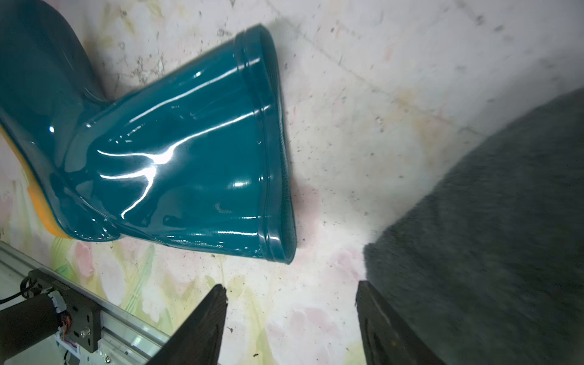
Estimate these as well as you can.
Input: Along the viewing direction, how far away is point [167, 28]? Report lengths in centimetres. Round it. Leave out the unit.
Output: 21
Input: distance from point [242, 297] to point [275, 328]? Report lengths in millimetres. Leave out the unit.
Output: 41
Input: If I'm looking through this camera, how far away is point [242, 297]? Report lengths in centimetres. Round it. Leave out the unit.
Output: 21
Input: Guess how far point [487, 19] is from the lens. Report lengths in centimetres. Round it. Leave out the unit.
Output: 12
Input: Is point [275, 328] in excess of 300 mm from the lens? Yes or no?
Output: no
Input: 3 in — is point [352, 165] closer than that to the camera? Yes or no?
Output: no
